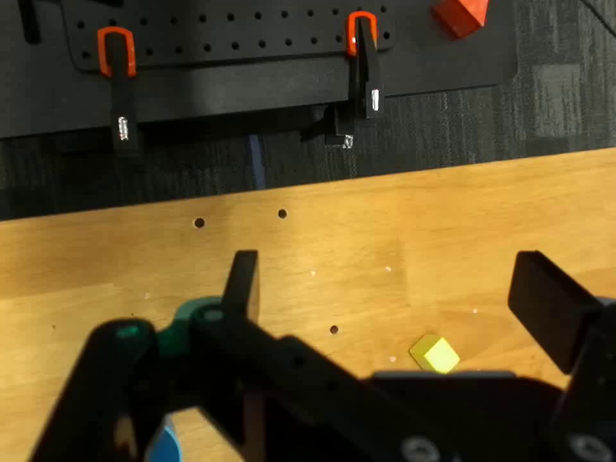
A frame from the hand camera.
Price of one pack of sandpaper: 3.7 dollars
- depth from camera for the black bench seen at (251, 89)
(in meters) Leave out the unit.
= 0.476
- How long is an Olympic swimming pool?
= An Olympic swimming pool is 50 metres long.
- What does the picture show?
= A black gripper is above a wooden surface with a small yellow block on it, next to a black surface with clamps and a red-orange block.
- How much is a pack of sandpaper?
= 3.7 dollars
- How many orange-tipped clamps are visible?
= Two
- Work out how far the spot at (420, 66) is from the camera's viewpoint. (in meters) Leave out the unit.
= 0.519
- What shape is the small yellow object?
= It looks like a cube.
